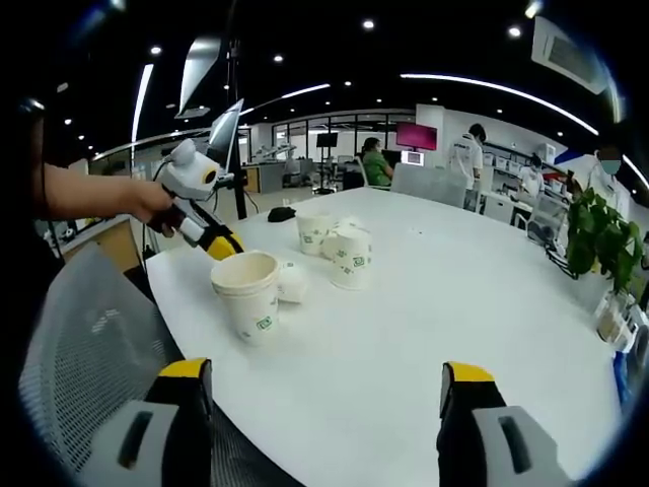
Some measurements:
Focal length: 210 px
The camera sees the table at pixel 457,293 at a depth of 28.2 cm.
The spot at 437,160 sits 307.5 cm from the camera.
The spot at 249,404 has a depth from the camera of 15.2 cm.
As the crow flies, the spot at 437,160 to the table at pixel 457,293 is 367.4 cm.
